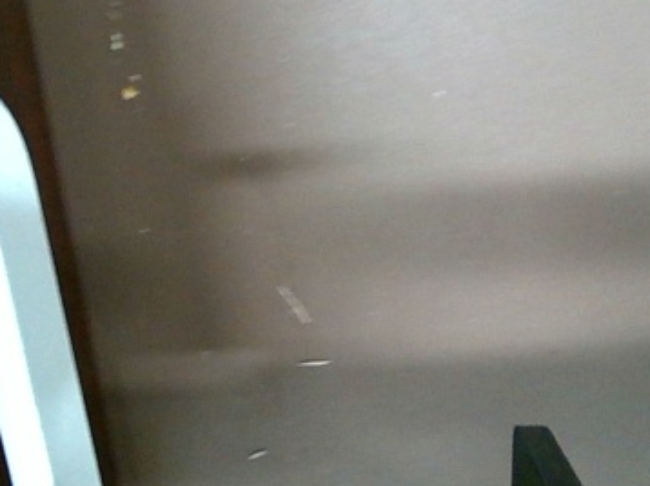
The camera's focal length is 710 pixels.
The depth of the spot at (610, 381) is 24.7 cm.
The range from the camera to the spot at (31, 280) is 12.3 cm.
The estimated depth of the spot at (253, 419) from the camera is 28.4 cm.
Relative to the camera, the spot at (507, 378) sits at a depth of 25.5 cm.
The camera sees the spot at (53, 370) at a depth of 12.6 cm.
